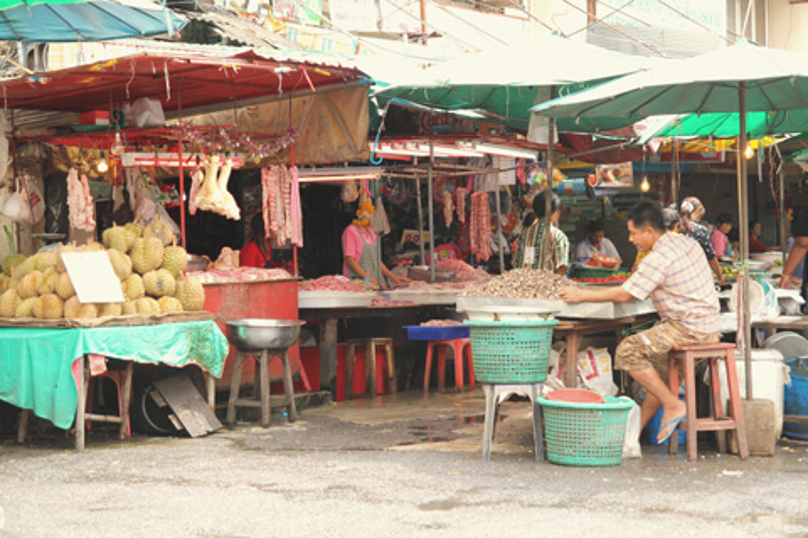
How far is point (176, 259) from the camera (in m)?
15.370
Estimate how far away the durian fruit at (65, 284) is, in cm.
1411.2
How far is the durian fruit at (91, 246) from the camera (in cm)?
1483.2
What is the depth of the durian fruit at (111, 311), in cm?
1418.9
